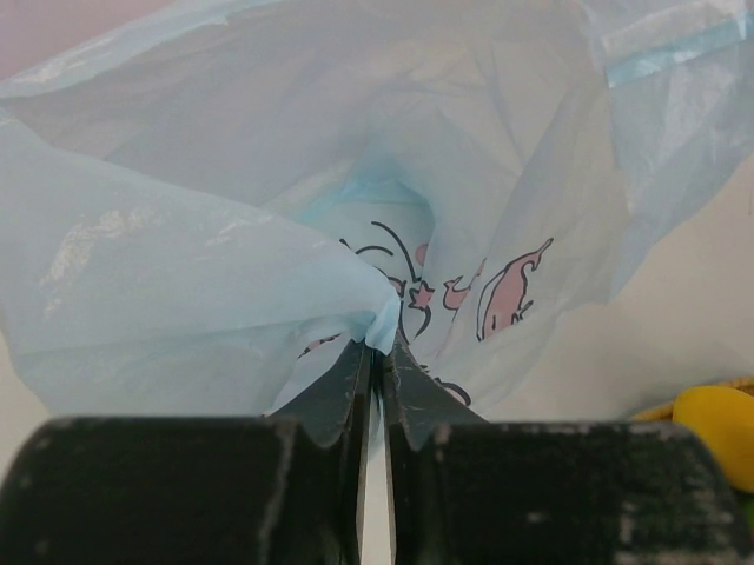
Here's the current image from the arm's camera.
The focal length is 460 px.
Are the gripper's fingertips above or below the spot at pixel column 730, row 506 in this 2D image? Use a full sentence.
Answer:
The gripper's fingertips appear above the spot at pixel column 730, row 506 in the 2D image.
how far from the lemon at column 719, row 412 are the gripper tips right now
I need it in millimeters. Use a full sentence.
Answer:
The distance from the fingertips to the lemon at column 719, row 412 is 318 mm.
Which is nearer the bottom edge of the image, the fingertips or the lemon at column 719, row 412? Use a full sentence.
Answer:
The lemon at column 719, row 412 is closer to the bottom edge than the fingertips.
